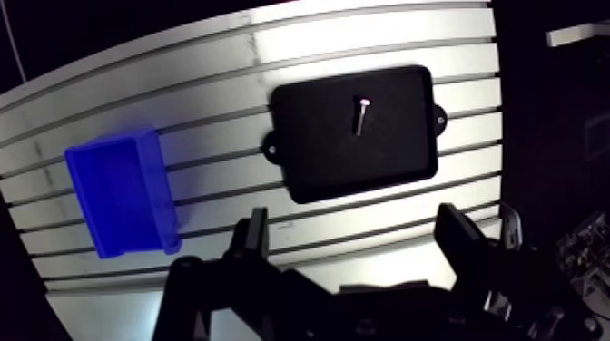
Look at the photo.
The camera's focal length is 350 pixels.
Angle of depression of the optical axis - 70 degrees
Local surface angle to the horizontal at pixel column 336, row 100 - 1 degree
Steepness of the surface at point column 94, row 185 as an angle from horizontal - 88 degrees
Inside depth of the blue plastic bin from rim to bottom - 2.8 inches
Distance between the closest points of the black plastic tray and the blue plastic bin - 5.0 inches
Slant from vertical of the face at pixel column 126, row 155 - 90 degrees
